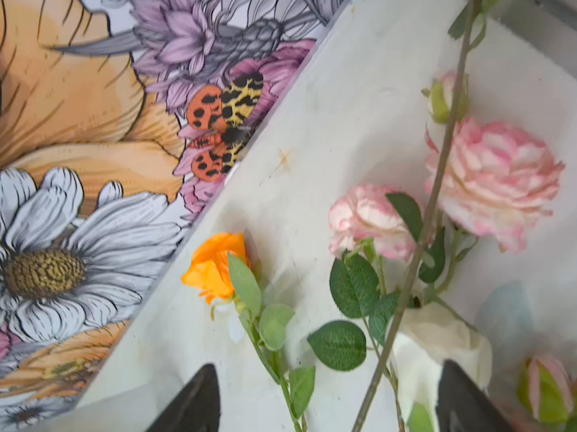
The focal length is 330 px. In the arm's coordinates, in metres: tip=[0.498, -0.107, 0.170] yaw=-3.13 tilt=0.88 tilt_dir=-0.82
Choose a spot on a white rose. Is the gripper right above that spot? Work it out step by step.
White rose: pixel (435, 337)
Going straight down, the gripper lands at: (448, 319)
Error right in the image: about -0.004 m
Error up in the image: about -0.008 m
Image right, in the arm's axes = (cos(yaw), sin(yaw)) = (cos(-3.13), sin(-3.13)) = (-1.000, -0.012)
Image up, in the arm's axes = (-sin(yaw), cos(yaw)) = (0.012, -1.000)
Move = error right * image right + error up * image up = -0.004 * (-1.000, -0.012) + (-0.008) * (0.012, -1.000) = (0.004, 0.008) m
New position = tip + move = (0.498, -0.107) + (0.004, 0.008) = (0.502, -0.099) m
Distance to move = sqrt(0.004^2 + 0.008^2) = 0.009 m
Lined up (within 0.02 m)? 0.009 < 0.02, so yes
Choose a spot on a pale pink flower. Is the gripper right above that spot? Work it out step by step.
Pale pink flower: pixel (504, 170)
Going straight down, the gripper lands at: (448, 319)
Error right in the image: about 0.028 m
Error up in the image: about 0.069 m
Image right, in the arm's axes = (cos(yaw), sin(yaw)) = (cos(-3.13), sin(-3.13)) = (-1.000, -0.012)
Image up, in the arm's axes = (-sin(yaw), cos(yaw)) = (0.012, -1.000)
Move = error right * image right + error up * image up = 0.028 * (-1.000, -0.012) + 0.069 * (0.012, -1.000) = (-0.027, -0.069) m
New position = tip + move = (0.498, -0.107) + (-0.027, -0.069) = (0.471, -0.176) m
Distance to move = sqrt((-0.027)^2 + (-0.069)^2) = 0.074 m
Lined up (within 0.02 m)? 0.074 >= 0.02, so no
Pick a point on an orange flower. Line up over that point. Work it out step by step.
Orange flower: pixel (207, 275)
Going straight down, the gripper lands at: (448, 319)
Error right in the image: about -0.247 m
Error up in the image: about 0.001 m
Image right, in the arm's axes = (cos(yaw), sin(yaw)) = (cos(-3.13), sin(-3.13)) = (-1.000, -0.012)
Image up, in the arm's axes = (-sin(yaw), cos(yaw)) = (0.012, -1.000)
Move = error right * image right + error up * image up = -0.247 * (-1.000, -0.012) + 0.001 * (0.012, -1.000) = (0.247, 0.002) m
New position = tip + move = (0.498, -0.107) + (0.247, 0.002) = (0.745, -0.105) m
Distance to move = sqrt(0.247^2 + 0.002^2) = 0.247 m
Lined up before moving (within 0.02 m)? 0.247 >= 0.02, so no
